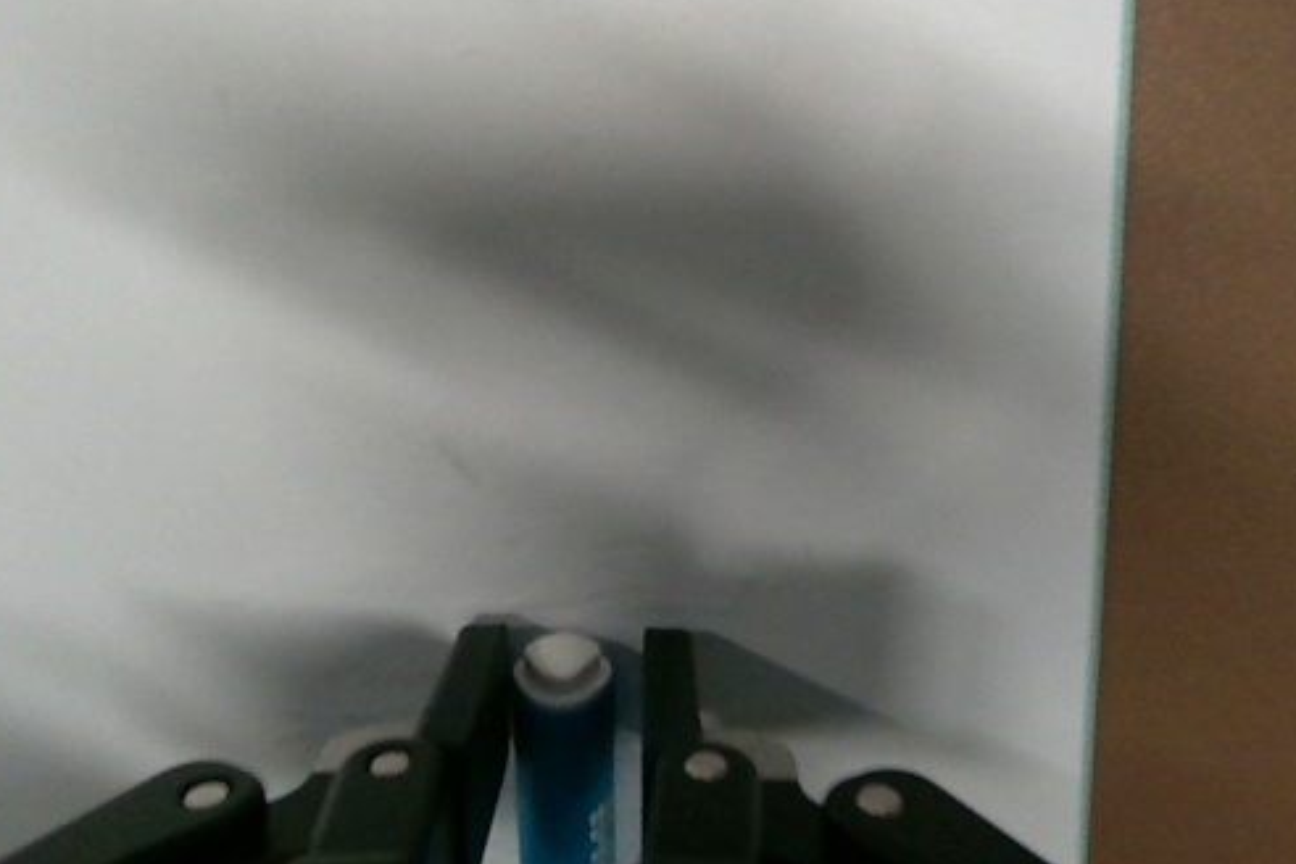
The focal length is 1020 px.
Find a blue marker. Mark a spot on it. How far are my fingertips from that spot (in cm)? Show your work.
Where the fingertips would meet: at (579, 694), depth ≈ 16.4 cm
Blue marker: at (562, 804), depth ≈ 15.2 cm
Ahead = object depth - fingertip depth = 15.2 - 16.4 = -1.2 cm
Right of the fingertips ≈ -0.2 cm
Down from the fingertips ≈ 1.2 cm
Total distance = √(ahead² + right² + down²) = √((-1.2)² + (-0.2)² + 1.2²) = 1.7 cm
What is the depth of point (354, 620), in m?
0.163
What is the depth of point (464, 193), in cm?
14.5
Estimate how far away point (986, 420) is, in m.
0.150
